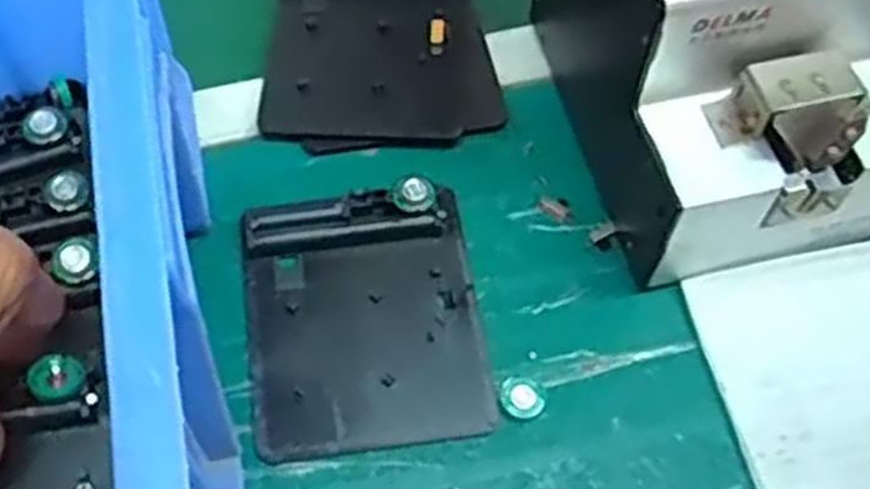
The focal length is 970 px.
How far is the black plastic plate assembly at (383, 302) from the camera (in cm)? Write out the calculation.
Opposite edges: (345, 195), (380, 449)
Physical span ≈ 12.4 cm
Span in pixels = √((380 - 345)² + (449 - 195)²) = 256 px
Distance = focal length · physical span / span in pixels = 970 · 12.4 / 256 = 47.0 cm
